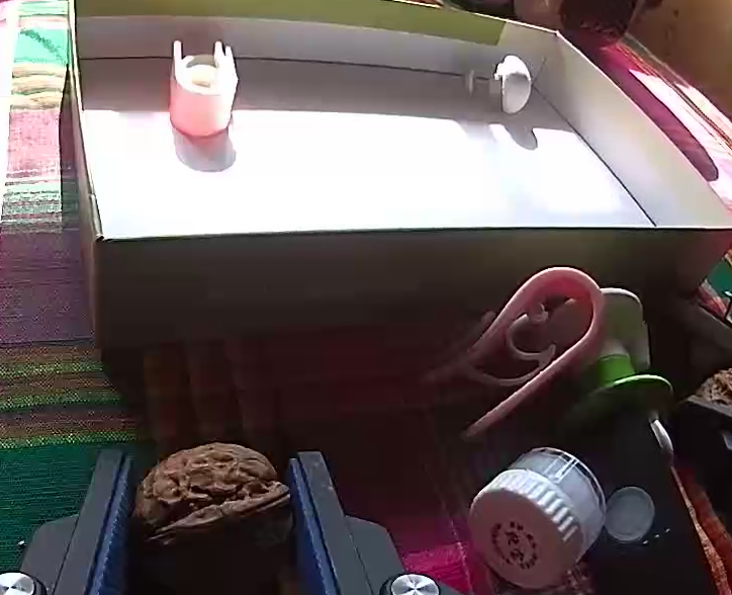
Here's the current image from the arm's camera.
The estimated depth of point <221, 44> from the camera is 216 millimetres.
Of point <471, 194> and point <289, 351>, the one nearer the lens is point <289, 351>.
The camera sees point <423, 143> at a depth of 244 millimetres.
